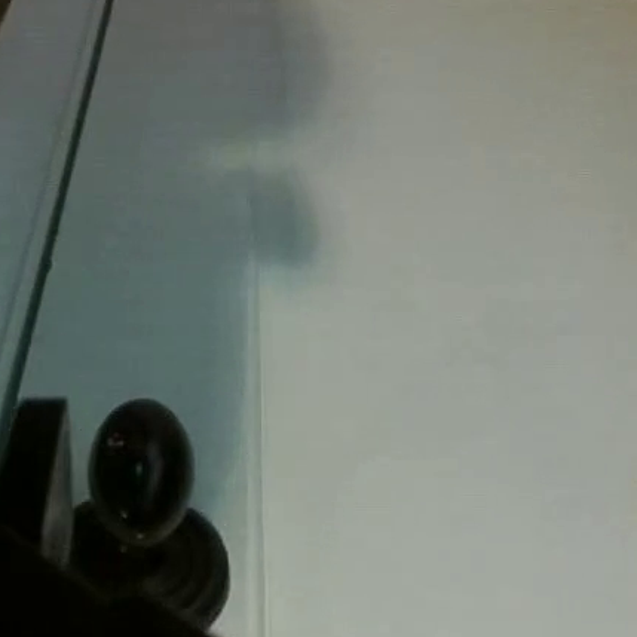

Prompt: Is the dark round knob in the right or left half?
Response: left

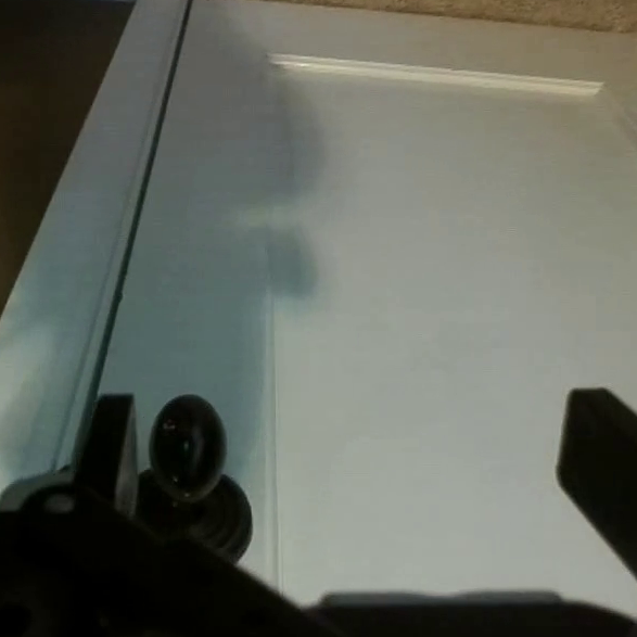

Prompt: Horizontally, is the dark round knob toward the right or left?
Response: left

